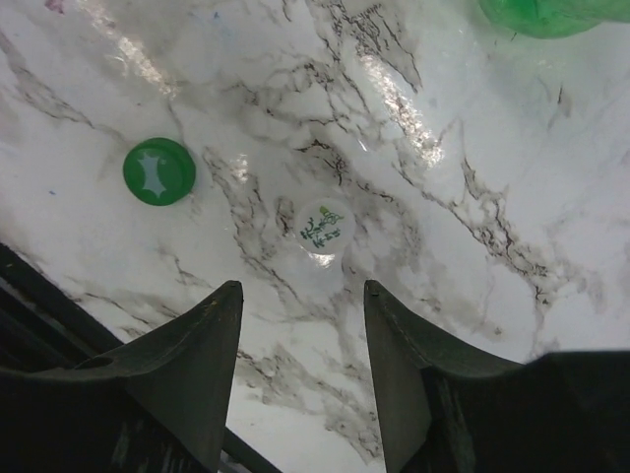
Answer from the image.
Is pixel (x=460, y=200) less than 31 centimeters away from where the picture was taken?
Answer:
Yes.
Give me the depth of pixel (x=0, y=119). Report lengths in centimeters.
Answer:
About 17.2 centimeters.
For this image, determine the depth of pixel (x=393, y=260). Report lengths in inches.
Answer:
About 8.0 inches.
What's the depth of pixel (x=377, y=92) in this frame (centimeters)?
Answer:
About 17.1 centimeters.
